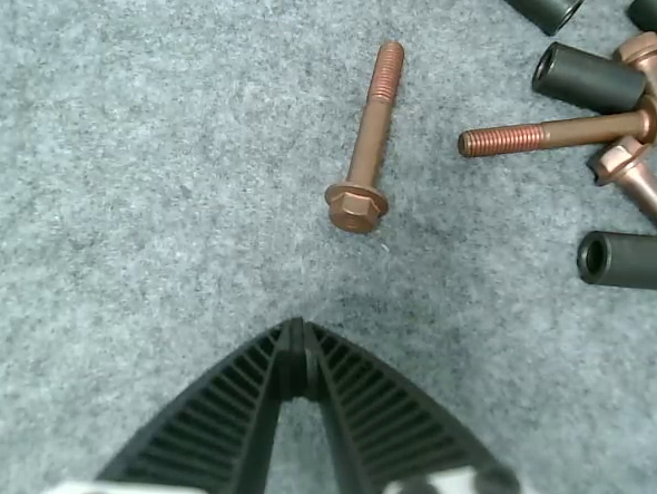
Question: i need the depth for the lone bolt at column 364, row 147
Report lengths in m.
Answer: 0.168

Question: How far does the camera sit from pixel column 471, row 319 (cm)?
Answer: 16.4

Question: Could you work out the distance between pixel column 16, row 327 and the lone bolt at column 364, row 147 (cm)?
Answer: 12.1

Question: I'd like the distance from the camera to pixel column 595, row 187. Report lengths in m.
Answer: 0.183

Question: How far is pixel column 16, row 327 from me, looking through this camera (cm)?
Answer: 15.2

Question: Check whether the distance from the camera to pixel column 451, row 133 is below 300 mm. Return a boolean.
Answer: true

